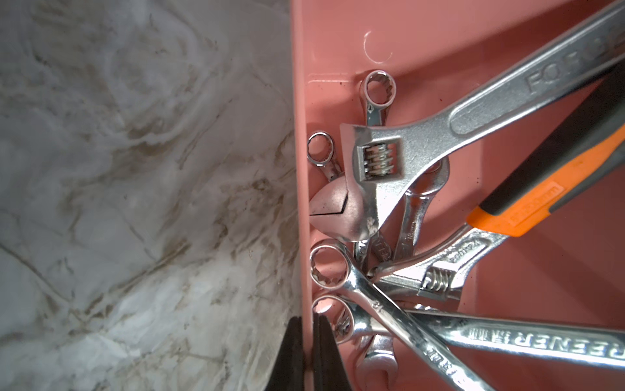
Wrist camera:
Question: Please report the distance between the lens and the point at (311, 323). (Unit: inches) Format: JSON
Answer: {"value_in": 3.0}

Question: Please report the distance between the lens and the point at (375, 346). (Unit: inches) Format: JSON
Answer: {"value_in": 6.0}

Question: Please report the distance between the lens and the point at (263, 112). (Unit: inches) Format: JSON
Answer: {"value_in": 5.5}

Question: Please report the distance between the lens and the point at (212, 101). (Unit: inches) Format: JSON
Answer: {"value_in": 5.3}

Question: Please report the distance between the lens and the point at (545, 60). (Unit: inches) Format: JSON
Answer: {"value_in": 3.5}

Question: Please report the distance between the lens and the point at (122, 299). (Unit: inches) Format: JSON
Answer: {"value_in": 5.5}

